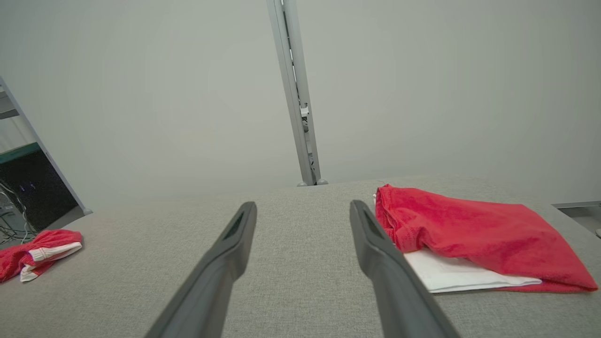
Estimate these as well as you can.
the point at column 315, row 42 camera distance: 63.0cm.
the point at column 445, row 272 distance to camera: 23.8cm.
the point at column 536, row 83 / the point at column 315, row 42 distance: 61.2cm.
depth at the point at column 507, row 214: 28.4cm.
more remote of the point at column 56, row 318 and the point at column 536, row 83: The point at column 536, row 83.
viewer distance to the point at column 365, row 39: 61.2cm.
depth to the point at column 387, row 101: 67.7cm.
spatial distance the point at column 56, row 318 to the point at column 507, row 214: 59.9cm.
